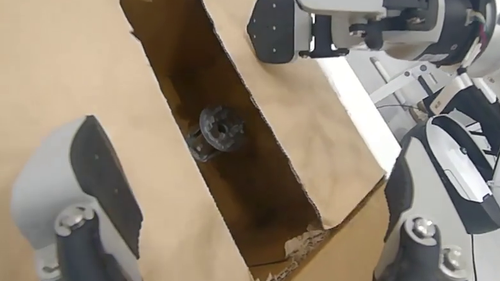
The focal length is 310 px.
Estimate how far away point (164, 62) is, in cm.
35.1
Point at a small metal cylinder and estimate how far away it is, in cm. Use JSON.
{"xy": [218, 132], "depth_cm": 33.8}
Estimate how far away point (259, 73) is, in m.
0.257
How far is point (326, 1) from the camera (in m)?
0.143
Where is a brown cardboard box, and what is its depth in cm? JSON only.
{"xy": [18, 23], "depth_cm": 15.3}
